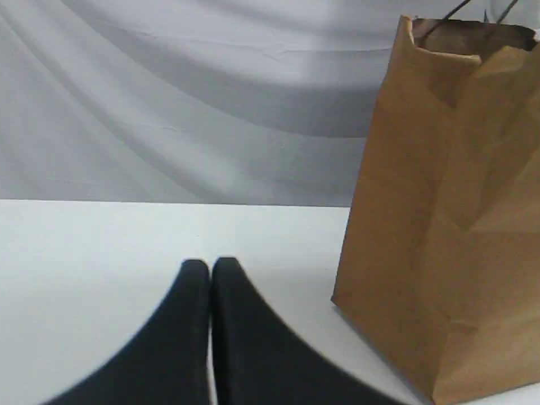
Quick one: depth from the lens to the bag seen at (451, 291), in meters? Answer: 0.334 m.
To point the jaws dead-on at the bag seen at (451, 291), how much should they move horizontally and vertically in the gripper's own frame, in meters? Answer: 0.163 m right; 0.117 m down.
